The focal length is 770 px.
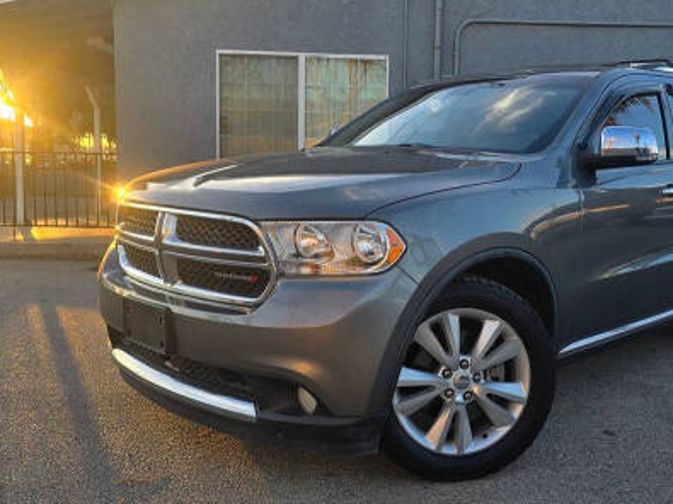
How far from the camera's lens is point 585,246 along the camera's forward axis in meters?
3.35

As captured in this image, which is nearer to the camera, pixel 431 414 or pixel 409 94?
pixel 431 414

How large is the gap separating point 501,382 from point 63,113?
2871 centimetres

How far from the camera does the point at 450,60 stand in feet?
28.8

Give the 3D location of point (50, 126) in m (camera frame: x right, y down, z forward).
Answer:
(-11.12, -4.90, 31.39)

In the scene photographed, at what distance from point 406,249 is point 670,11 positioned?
724 centimetres

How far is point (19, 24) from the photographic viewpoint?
409 inches

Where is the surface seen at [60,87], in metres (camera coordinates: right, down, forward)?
(-7.90, -4.74, 23.10)

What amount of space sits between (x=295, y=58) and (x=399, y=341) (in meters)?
6.81

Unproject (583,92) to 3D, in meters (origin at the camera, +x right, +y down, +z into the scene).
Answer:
(1.20, -0.77, 3.65)

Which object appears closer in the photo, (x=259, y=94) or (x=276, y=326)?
(x=276, y=326)

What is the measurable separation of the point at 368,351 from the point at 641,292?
186cm

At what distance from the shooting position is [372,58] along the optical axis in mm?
8822

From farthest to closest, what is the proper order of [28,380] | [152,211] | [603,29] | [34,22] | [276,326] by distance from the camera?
[34,22], [603,29], [28,380], [152,211], [276,326]

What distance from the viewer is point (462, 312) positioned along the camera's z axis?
2.88 metres

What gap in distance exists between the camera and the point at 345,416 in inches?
103

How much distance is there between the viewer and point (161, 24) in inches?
352

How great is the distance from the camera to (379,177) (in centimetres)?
288

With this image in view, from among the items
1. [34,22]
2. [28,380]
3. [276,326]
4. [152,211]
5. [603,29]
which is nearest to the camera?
[276,326]

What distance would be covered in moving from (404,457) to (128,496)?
1.04m

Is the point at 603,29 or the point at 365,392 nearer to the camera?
the point at 365,392

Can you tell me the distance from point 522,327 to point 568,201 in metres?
0.64

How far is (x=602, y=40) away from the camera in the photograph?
8.52 metres
